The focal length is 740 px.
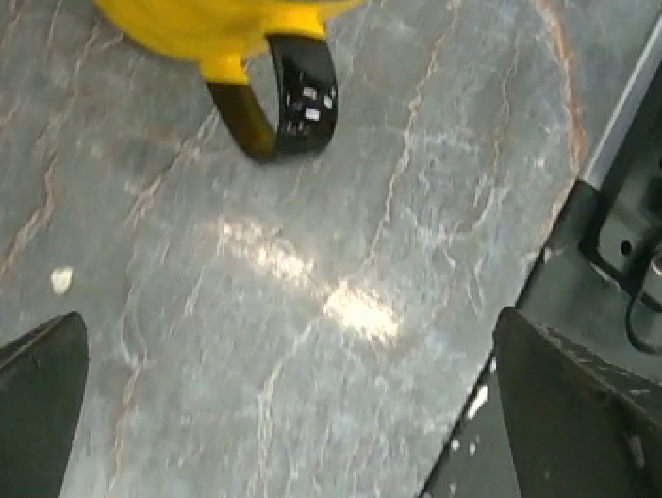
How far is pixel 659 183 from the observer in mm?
305

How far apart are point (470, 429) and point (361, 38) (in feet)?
0.49

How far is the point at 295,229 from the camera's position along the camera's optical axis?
25.0 cm

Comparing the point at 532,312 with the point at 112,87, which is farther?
the point at 532,312

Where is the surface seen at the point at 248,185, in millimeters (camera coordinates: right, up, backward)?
(-28, 21, -243)

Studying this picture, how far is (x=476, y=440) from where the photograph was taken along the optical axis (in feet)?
0.92

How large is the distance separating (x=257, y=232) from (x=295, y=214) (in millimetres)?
15

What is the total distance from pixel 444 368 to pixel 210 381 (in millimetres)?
89

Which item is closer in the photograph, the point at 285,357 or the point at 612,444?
the point at 612,444

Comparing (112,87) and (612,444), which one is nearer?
(612,444)

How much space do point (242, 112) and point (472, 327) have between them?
128 millimetres

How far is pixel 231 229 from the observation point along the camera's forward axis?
24.1cm

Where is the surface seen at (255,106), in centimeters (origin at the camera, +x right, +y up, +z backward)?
(-2.2, 4.1, -20.9)

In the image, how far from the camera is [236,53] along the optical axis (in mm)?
205

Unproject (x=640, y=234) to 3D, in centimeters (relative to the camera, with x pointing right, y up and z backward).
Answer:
(12.4, 0.6, -30.2)

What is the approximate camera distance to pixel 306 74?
16.7 centimetres

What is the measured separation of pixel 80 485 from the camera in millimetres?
222

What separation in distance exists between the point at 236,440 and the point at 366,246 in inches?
3.14

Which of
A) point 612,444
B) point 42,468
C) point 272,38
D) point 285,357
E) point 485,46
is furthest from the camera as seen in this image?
point 485,46

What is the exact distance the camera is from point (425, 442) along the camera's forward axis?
0.896ft

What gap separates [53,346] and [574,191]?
229 millimetres

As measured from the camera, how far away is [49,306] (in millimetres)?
218

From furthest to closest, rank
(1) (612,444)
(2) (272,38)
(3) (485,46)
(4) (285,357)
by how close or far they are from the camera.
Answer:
1. (3) (485,46)
2. (4) (285,357)
3. (2) (272,38)
4. (1) (612,444)
